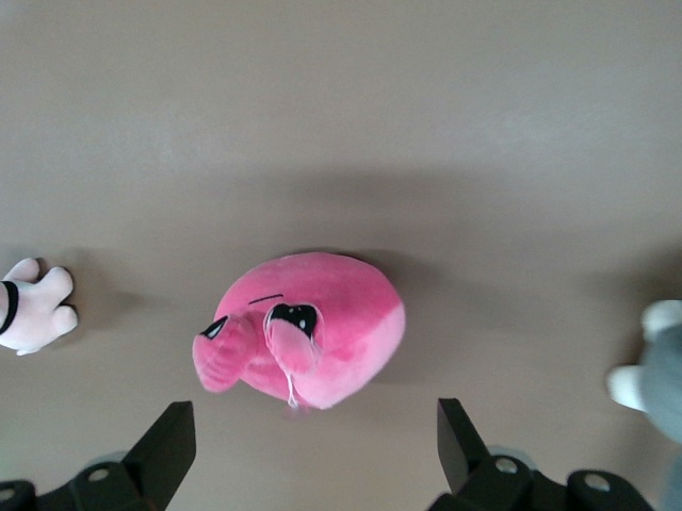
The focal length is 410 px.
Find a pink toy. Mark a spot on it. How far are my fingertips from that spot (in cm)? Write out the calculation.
Where the fingertips would meet: pixel (316, 407), depth ≈ 16.4 cm
Pink toy: pixel (309, 325), depth ≈ 30.2 cm
Forward = object depth - fingertip depth = 30.2 - 16.4 = 13.8 cm
Right of the fingertips ≈ -1.4 cm
Down from the fingertips ≈ -1.0 cm
Distance = sqrt(forward^2 + right^2 + down^2) = sqrt(13.8^2 + (-1.4)^2 + (-1.0)^2) = 13.9 cm
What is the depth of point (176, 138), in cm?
48.0
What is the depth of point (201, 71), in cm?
45.3
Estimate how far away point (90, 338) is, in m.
0.593
